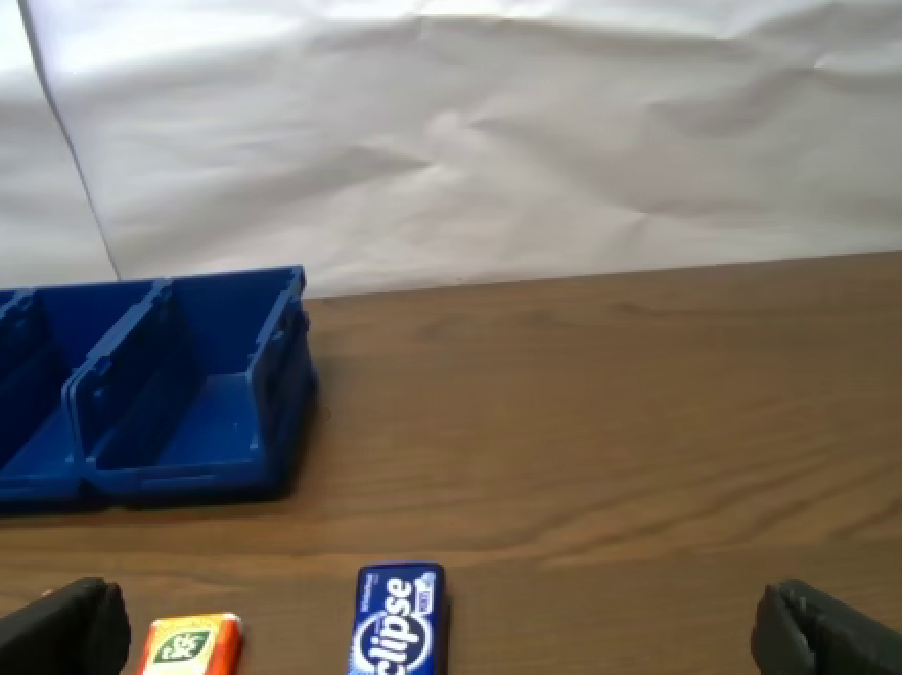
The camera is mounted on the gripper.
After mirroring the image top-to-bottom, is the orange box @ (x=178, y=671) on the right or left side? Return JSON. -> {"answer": "left"}
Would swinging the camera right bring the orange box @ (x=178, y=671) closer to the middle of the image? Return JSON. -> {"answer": "no"}
